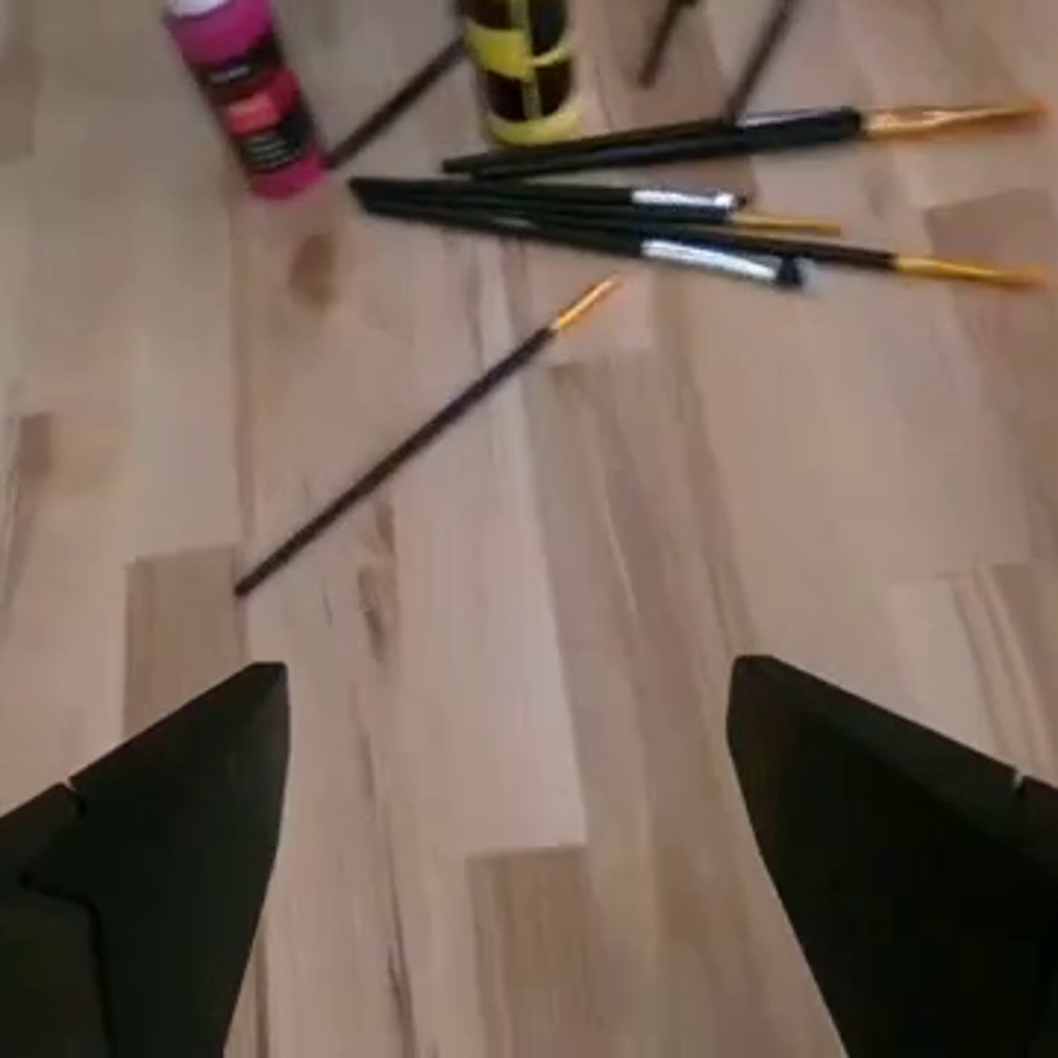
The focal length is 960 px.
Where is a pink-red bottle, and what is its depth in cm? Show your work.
Pixel: (257, 104)
Edge pixels: (212, 108), (288, 70)
Size in the image = √((288 - 212)² + (108 - 70)²) = 85 px
Real size ≈ 2.8 cm
Distance = focal length × real size / size in the image = 960 × 2.8 / 85 = 31.6 cm
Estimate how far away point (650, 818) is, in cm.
24.6
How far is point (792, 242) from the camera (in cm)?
29.9
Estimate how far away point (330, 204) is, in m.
0.347
